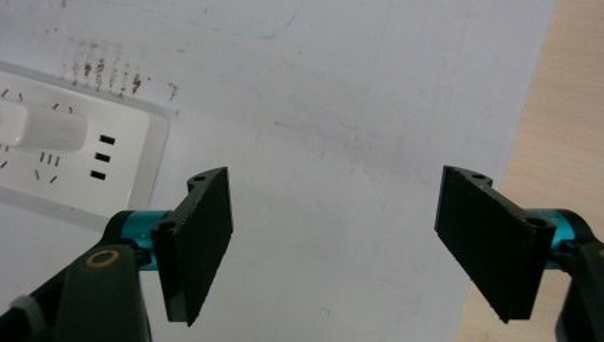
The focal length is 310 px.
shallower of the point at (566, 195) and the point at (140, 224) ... point at (140, 224)
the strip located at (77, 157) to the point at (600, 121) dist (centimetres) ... 40.3
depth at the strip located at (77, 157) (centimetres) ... 23.5
